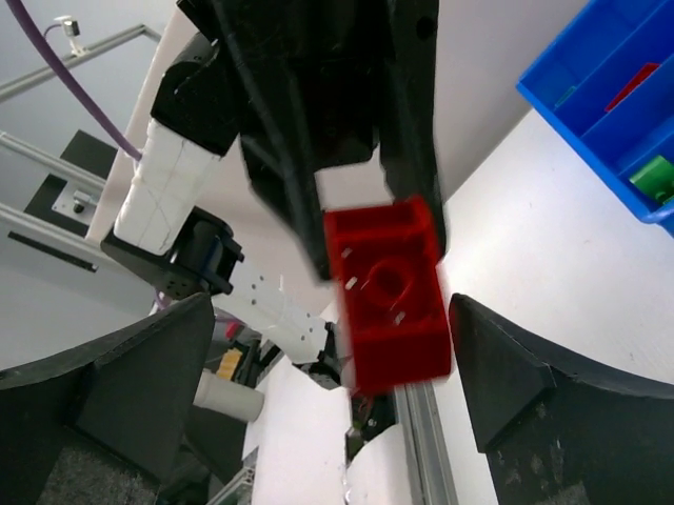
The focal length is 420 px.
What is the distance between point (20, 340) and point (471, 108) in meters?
3.109

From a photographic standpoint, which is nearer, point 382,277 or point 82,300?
point 382,277

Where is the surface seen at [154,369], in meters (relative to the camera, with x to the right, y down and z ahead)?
(-0.049, 0.031, 0.104)

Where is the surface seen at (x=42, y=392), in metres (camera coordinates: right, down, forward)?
(-0.050, 0.024, 0.067)

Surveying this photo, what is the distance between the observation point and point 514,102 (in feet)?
2.319

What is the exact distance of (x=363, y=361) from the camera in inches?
4.75

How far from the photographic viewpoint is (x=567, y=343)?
428 millimetres

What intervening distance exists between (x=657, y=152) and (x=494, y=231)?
25.6 centimetres

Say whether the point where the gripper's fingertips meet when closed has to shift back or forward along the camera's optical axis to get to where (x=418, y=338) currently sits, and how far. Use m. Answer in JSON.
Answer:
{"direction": "back", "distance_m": 0.029}

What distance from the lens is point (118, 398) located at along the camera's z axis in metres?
0.088

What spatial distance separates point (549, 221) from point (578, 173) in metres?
0.071

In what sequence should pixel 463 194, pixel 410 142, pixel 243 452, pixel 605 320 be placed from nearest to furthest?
pixel 410 142 → pixel 605 320 → pixel 463 194 → pixel 243 452

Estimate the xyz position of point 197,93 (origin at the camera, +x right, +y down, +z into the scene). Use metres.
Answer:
(-0.095, -0.100, 0.262)

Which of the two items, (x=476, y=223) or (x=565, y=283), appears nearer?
(x=565, y=283)

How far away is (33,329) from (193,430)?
7.481ft

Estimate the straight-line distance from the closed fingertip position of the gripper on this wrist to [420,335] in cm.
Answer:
4.1

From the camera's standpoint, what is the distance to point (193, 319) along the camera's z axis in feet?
0.427

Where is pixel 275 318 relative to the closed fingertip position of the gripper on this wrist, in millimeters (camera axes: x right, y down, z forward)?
(-88, 72, 396)

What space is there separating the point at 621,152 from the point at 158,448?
1.715 ft

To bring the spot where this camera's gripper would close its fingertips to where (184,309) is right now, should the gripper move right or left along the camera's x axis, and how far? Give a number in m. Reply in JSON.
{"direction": "left", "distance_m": 0.043}

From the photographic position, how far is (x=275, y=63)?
5.58 inches

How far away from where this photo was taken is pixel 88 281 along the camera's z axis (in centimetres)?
291.0

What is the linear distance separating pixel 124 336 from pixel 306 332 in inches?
19.41

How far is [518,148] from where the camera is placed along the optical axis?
0.653 meters

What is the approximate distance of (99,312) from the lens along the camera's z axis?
9.432 ft

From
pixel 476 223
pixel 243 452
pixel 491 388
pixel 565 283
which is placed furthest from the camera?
pixel 243 452

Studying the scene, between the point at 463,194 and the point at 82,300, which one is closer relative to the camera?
the point at 463,194
